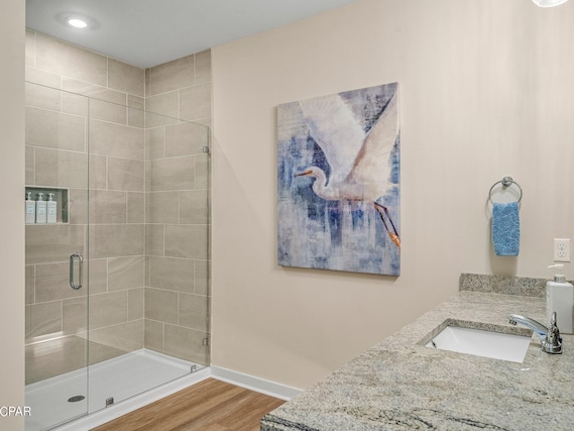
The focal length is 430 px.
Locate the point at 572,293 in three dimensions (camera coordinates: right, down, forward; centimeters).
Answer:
(96, 26, 146)

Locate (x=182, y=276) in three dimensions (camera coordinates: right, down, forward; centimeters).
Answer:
(-81, 47, 332)

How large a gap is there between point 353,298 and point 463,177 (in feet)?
3.16

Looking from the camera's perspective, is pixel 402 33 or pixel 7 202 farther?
pixel 402 33

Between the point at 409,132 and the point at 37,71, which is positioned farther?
the point at 37,71

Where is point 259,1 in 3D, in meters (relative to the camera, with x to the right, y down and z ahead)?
(-0.17, -1.31, 2.64)

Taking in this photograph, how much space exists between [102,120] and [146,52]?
0.87 m

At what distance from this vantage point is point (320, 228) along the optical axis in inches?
109

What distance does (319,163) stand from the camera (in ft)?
9.07

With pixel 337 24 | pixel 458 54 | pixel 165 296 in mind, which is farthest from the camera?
pixel 165 296

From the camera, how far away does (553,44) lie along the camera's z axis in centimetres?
207

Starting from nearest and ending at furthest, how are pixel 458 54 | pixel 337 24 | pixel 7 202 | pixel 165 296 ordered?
pixel 7 202
pixel 458 54
pixel 337 24
pixel 165 296

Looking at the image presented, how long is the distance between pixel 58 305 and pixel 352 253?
72.3 inches

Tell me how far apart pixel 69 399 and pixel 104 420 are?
250mm

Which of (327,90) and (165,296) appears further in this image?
(165,296)

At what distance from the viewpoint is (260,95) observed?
10.1 ft

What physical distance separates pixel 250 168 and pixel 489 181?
1.61m

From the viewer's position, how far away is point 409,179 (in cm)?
246

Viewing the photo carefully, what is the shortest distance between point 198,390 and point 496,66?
2.80m

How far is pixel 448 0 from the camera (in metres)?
2.34

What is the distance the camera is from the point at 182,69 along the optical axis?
141 inches

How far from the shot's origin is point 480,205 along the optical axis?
2244 mm

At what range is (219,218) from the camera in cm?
333
